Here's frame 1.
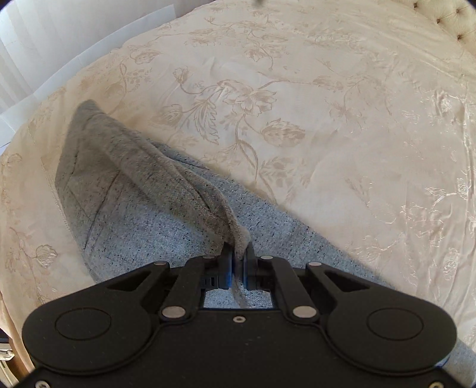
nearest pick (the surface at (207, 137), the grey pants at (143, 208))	the grey pants at (143, 208)
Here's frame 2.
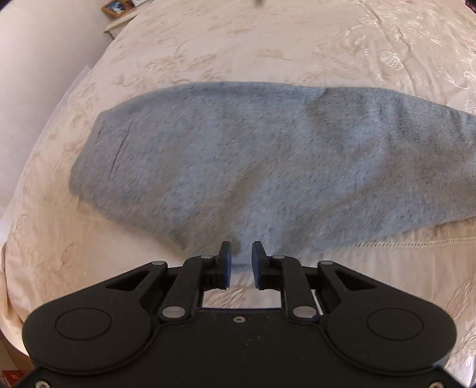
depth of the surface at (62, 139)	14.2 inches
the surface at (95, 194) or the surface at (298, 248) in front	the surface at (298, 248)
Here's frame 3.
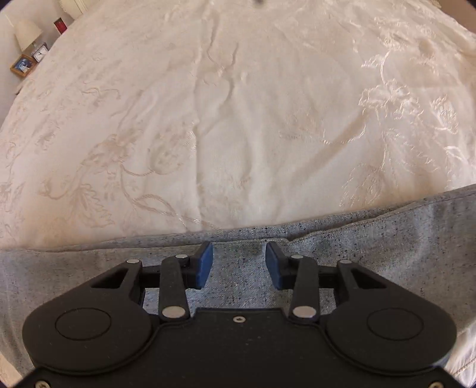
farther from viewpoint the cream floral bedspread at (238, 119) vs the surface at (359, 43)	the surface at (359, 43)
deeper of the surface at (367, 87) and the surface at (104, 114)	the surface at (104, 114)
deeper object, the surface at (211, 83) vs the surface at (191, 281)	the surface at (211, 83)
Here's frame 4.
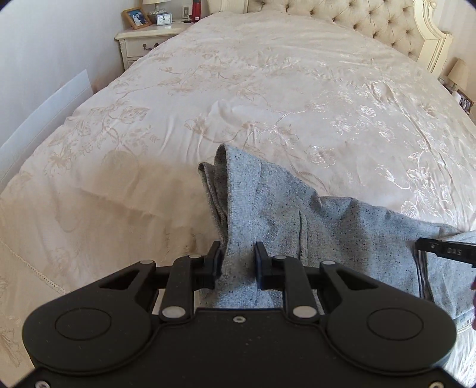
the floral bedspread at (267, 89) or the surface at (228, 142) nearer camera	the surface at (228, 142)
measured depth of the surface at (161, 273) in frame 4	3.6 inches
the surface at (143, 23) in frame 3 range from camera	16.1 inches
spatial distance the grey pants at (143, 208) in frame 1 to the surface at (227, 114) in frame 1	7.4 inches
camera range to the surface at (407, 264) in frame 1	8.7 inches
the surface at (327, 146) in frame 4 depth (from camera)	14.2 inches
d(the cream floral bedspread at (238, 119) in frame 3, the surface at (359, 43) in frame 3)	10.1 inches
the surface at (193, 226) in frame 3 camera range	7.4 inches
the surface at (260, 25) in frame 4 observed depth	35.4 inches
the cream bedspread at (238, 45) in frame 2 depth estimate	13.3 inches
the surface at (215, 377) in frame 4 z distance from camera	1.5 inches
